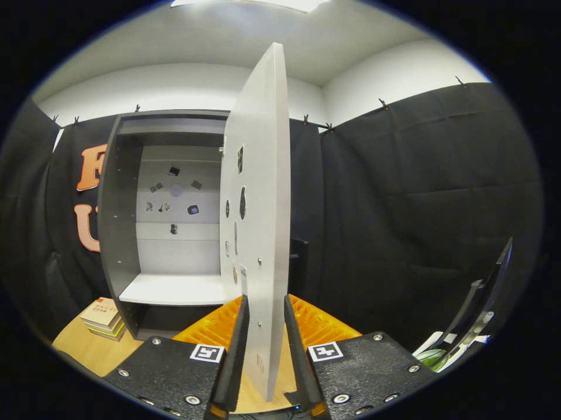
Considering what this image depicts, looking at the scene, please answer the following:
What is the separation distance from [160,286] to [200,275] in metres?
0.194

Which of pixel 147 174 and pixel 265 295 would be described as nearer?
pixel 265 295

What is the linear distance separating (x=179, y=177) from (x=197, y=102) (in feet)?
3.027

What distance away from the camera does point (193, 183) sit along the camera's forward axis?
729 mm

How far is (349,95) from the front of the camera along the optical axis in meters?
1.515

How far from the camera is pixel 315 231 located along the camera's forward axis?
1279mm

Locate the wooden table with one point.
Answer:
(87,350)

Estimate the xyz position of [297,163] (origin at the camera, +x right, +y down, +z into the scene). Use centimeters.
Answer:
(11.9, -35.9, 125.5)

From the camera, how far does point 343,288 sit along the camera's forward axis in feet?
3.626

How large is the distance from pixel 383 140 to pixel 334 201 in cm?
56.7

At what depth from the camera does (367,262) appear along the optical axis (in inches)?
38.42

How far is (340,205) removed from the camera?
1237 mm

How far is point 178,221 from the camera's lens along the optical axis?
68.7 centimetres

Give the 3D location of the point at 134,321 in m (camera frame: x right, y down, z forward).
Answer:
(-0.485, 0.431, 0.391)

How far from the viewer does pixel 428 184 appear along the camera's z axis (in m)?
0.666

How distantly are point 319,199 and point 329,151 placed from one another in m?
0.411

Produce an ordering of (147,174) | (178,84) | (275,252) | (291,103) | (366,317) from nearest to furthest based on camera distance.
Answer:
1. (275,252)
2. (147,174)
3. (366,317)
4. (178,84)
5. (291,103)

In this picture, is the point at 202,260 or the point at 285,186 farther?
the point at 202,260

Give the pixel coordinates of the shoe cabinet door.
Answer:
(256,205)
